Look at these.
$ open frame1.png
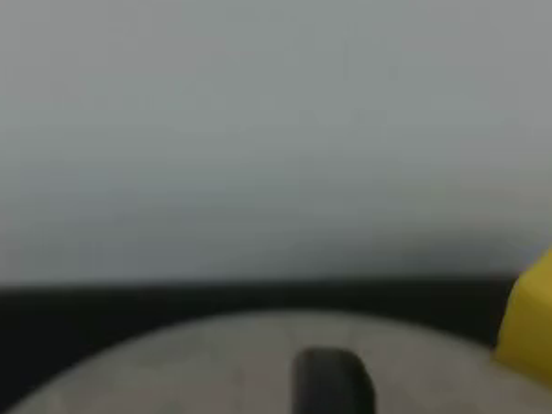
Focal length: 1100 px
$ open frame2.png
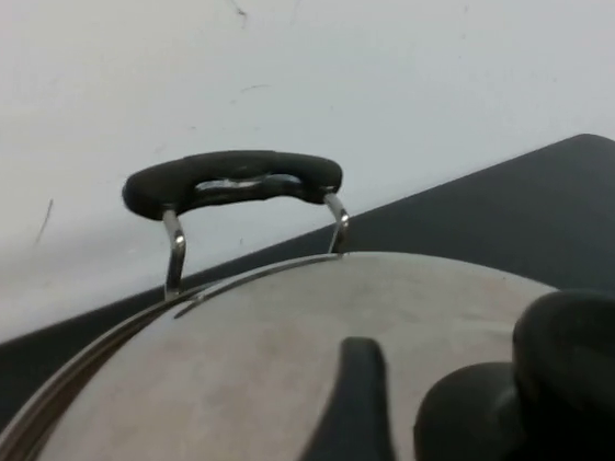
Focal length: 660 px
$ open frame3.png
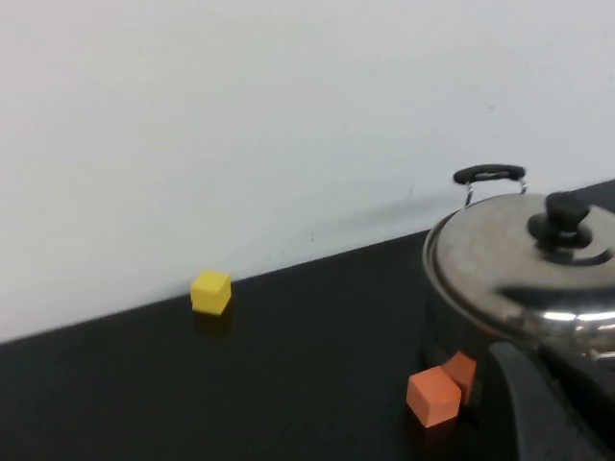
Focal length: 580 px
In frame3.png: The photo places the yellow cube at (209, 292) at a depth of 66.7 centimetres.
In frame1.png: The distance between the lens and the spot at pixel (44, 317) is 34.5 centimetres.
